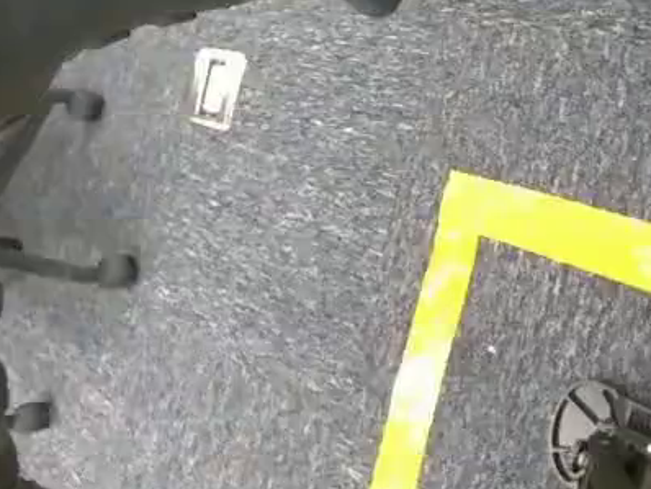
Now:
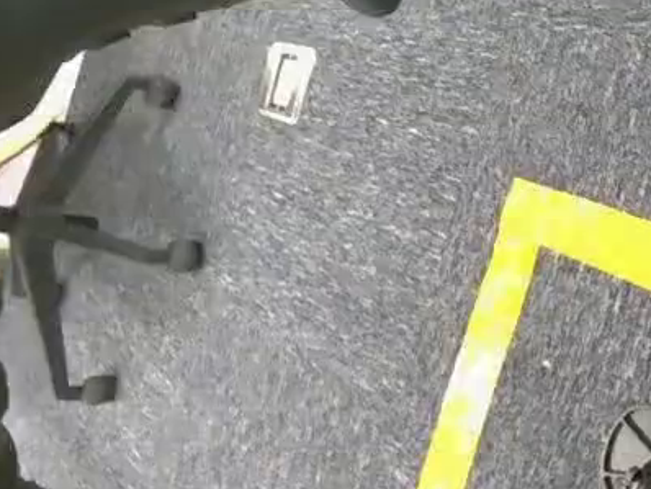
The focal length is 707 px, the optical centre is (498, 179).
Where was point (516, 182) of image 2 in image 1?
[452, 175]
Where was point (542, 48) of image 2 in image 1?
[472, 42]
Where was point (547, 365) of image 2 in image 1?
[492, 351]
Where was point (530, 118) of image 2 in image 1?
[464, 112]
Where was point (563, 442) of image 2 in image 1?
[512, 424]
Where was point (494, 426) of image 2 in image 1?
[444, 415]
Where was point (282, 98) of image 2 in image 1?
[212, 105]
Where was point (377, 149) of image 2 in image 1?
[312, 150]
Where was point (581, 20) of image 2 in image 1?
[508, 14]
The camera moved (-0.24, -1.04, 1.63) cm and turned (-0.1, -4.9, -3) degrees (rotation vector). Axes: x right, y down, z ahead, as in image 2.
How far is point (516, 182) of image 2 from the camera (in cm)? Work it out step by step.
Same point in image 1: (452, 175)
Lens distortion: small
Without the rotation = (452, 175) rotated by (0.1, 4.9, 3) degrees = (513, 173)
Shift in y = 173 − 182 = -9 px, too small to triangulate
Depth ≈ 74.3 cm
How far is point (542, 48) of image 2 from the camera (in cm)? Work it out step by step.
Same point in image 1: (472, 42)
Lens distortion: small
Without the rotation = (472, 42) rotated by (0.1, 4.9, 3) degrees = (540, 41)
Shift in y = 41 − 48 = -7 px, too small to triangulate
Depth ≈ 74.8 cm
